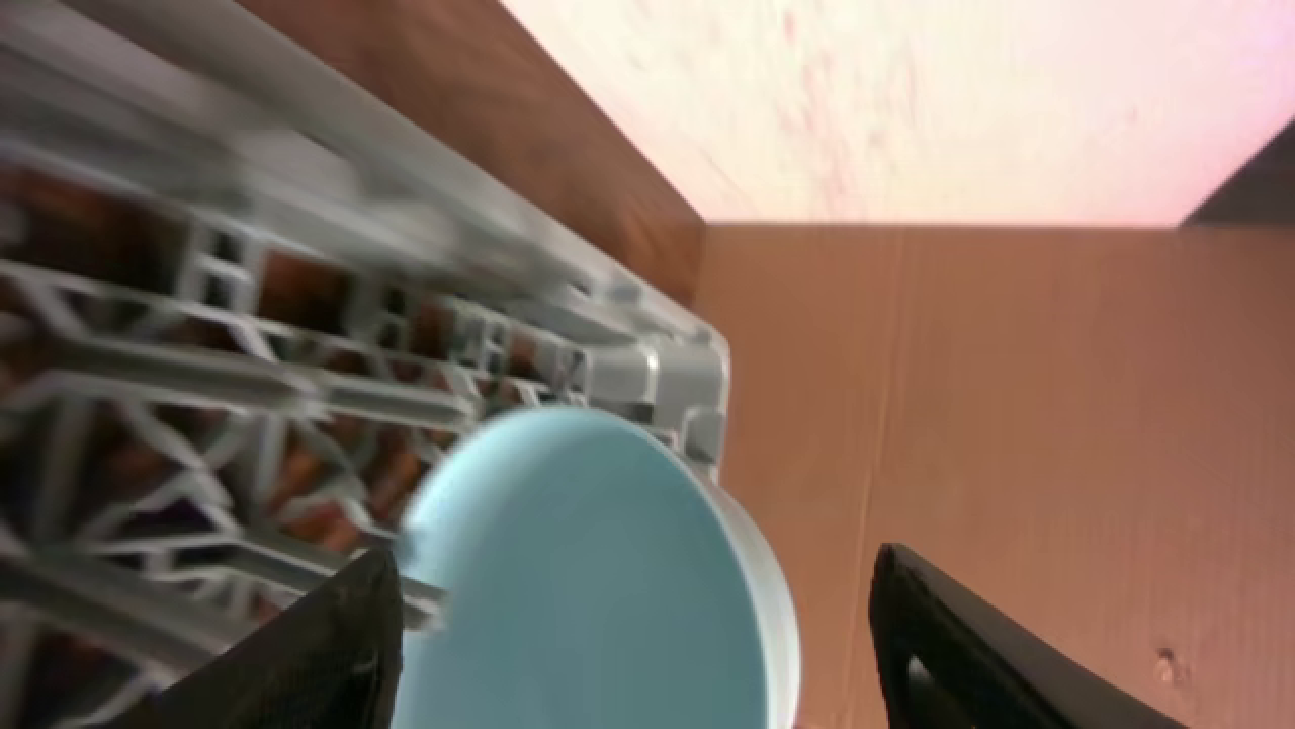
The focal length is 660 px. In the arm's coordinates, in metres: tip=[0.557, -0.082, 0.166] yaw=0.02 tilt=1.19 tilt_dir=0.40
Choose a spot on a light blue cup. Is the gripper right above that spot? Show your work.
Light blue cup: pixel (555, 529)
Spot straight below the gripper: (52, 483)
Gap right in the picture ≈ 0.080 m
Gap up in the picture ≈ -0.023 m
Picture right, in the arm's axes = (cos(yaw), sin(yaw)) = (cos(0.02), sin(0.02)) = (1.000, 0.020)
Picture up, in the arm's axes = (-sin(yaw), cos(yaw)) = (-0.020, 1.000)
Move = gap right × picture right + gap up × picture up = 0.080 × (1.000, 0.020) + (-0.023) × (-0.020, 1.000) = (0.080, -0.021) m
Target = tip + move = (0.557, -0.082) + (0.080, -0.021) = (0.637, -0.103) m
Length of the move = √(0.080² + (-0.021)²) = 0.083 m
Lined up (within 0.02 m)? 0.083 ≥ 0.02, so no
